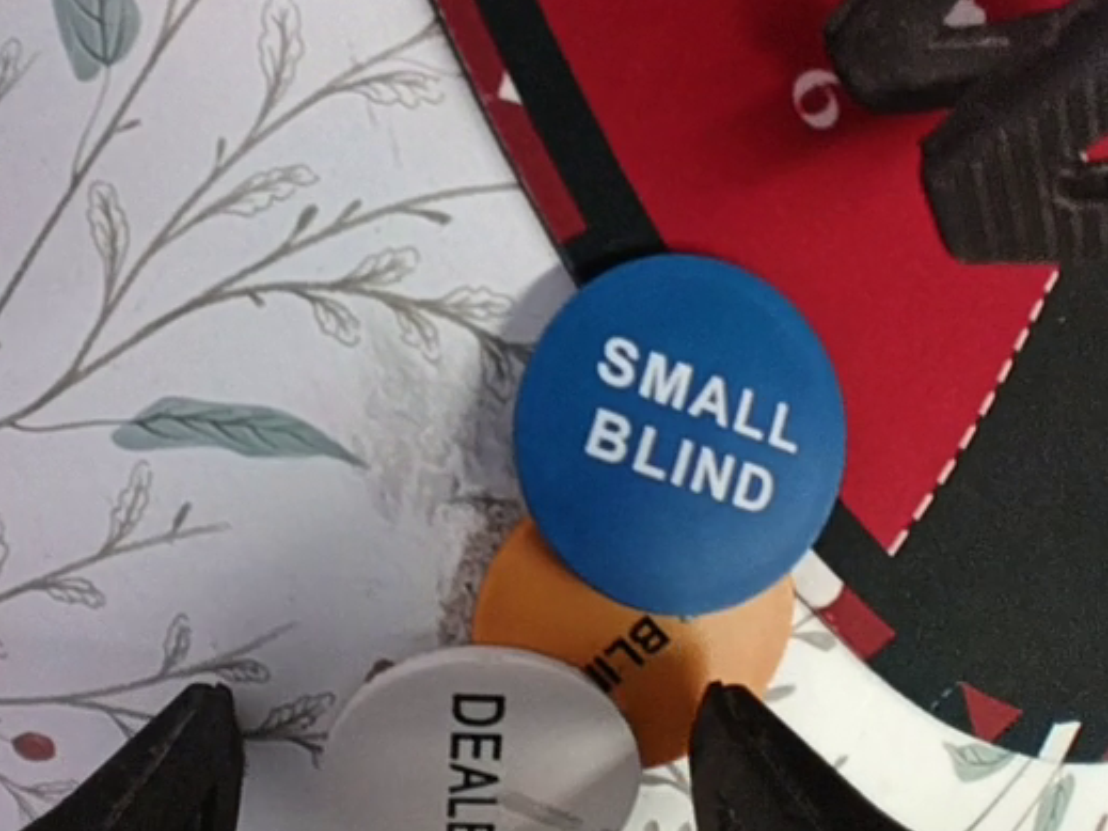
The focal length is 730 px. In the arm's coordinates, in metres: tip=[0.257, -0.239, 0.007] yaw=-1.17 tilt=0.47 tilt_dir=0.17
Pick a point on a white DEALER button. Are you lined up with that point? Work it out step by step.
White DEALER button: pixel (483, 772)
Going straight down, the gripper lands at: (468, 726)
Offset right in the image ≈ 0.001 m
Offset up in the image ≈ -0.007 m
Image right, in the arm's axes = (cos(yaw), sin(yaw)) = (cos(-1.17), sin(-1.17)) = (0.390, -0.921)
Image up, in the arm's axes = (-sin(yaw), cos(yaw)) = (0.921, 0.390)
Move = offset right × image right + offset up × image up = 0.001 × (0.390, -0.921) + (-0.007) × (0.921, 0.390) = (-0.006, -0.004) m
New position = tip + move = (0.257, -0.239) + (-0.006, -0.004) = (0.251, -0.243) m
Length of the move = √((-0.006)² + (-0.004)²) = 0.007 m
Lined up (within 0.02 m)? 0.007 < 0.02, so yes
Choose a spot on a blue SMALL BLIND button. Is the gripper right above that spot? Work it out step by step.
Blue SMALL BLIND button: pixel (679, 430)
Going straight down, the gripper lands at: (468, 726)
Offset right in the image ≈ 0.027 m
Offset up in the image ≈ 0.042 m
Image right, in the arm's axes = (cos(yaw), sin(yaw)) = (cos(-1.17), sin(-1.17)) = (0.390, -0.921)
Image up, in the arm's axes = (-sin(yaw), cos(yaw)) = (0.921, 0.390)
Move = offset right × image right + offset up × image up = 0.027 × (0.390, -0.921) + 0.042 × (0.921, 0.390) = (0.049, -0.008) m
New position = tip + move = (0.257, -0.239) + (0.049, -0.008) = (0.306, -0.247) m
Length of the move = √(0.049² + (-0.008)²) = 0.050 m
Lined up (within 0.02 m)? 0.050 ≥ 0.02, so no
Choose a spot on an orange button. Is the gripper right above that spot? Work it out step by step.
Orange button: pixel (643, 663)
Going straight down, the gripper lands at: (468, 726)
Offset right in the image ≈ 0.025 m
Offset up in the image ≈ 0.008 m
Image right, in the arm's axes = (cos(yaw), sin(yaw)) = (cos(-1.17), sin(-1.17)) = (0.390, -0.921)
Image up, in the arm's axes = (-sin(yaw), cos(yaw)) = (0.921, 0.390)
Move = offset right × image right + offset up × image up = 0.025 × (0.390, -0.921) + 0.008 × (0.921, 0.390) = (0.017, -0.020) m
New position = tip + move = (0.257, -0.239) + (0.017, -0.020) = (0.274, -0.259) m
Length of the move = √(0.017² + (-0.020)²) = 0.026 m
Lined up (within 0.02 m)? 0.026 ≥ 0.02, so no
